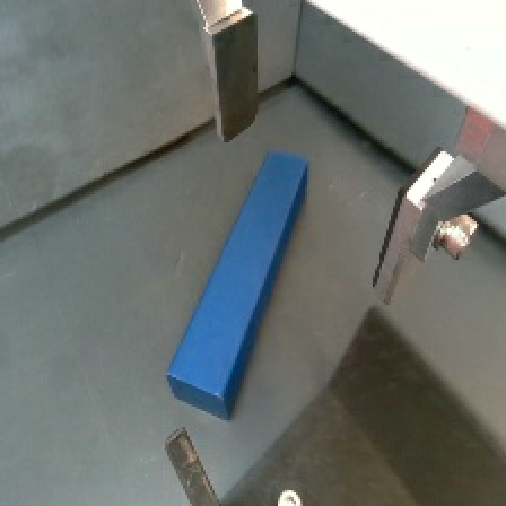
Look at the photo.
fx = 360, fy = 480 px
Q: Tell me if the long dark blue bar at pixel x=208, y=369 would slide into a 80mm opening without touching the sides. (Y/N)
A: Y
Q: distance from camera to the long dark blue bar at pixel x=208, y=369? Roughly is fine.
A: 18cm
